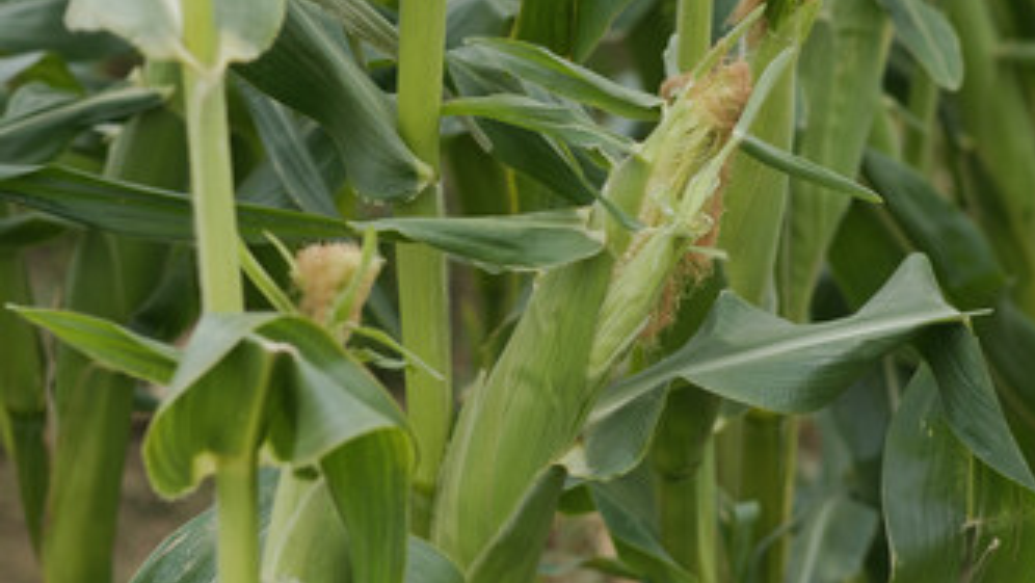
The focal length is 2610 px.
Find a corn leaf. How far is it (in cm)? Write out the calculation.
Location: (762, 363)
Edges: (572, 459), (939, 294)
Size in pixels = √((939 - 572)² + (459 - 294)²) = 402 px
Real size ≈ 19.2 cm
Distance from the camera = focal length × real size / size in pixels = 2610 × 19.2 / 402 = 124.7 cm
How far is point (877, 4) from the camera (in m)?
1.527
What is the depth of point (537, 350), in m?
1.180
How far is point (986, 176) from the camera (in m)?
1.911
